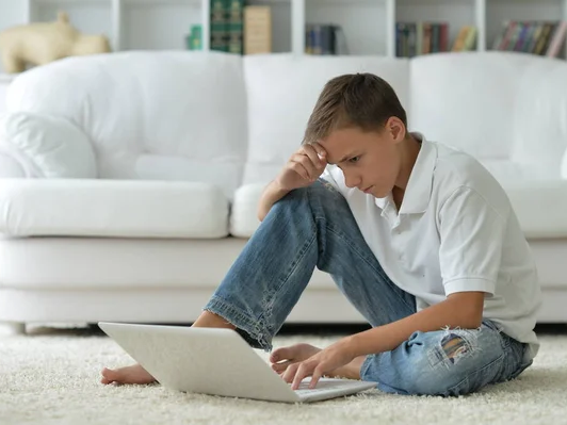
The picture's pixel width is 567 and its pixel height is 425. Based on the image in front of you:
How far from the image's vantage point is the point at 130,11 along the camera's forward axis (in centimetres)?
403

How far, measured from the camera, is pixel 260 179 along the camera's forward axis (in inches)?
123

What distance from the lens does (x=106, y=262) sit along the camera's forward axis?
2.46 meters

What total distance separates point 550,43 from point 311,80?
50.4 inches

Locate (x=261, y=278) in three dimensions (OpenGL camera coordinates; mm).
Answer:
(-35, -107, -1499)

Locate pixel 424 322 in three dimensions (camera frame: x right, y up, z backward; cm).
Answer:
(21, -17, -139)

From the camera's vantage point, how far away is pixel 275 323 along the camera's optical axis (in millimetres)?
1524

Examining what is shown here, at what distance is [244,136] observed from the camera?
3223 millimetres

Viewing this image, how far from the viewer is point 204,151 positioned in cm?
317

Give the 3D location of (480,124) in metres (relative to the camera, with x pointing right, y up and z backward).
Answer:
(0.67, 0.30, -3.15)

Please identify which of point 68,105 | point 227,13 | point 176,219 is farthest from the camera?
point 227,13

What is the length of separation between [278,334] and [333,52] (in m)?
1.73

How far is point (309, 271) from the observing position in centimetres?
155

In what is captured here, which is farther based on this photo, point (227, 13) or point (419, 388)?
point (227, 13)

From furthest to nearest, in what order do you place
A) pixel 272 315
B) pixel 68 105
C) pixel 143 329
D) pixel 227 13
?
pixel 227 13, pixel 68 105, pixel 272 315, pixel 143 329

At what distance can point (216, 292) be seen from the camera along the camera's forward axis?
1487mm

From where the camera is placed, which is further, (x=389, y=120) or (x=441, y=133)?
(x=441, y=133)

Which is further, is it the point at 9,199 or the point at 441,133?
the point at 441,133

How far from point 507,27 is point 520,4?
20cm

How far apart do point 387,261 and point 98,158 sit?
1.74 meters

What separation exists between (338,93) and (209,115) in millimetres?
1774

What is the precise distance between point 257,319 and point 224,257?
99 cm

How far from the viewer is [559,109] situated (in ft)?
10.2
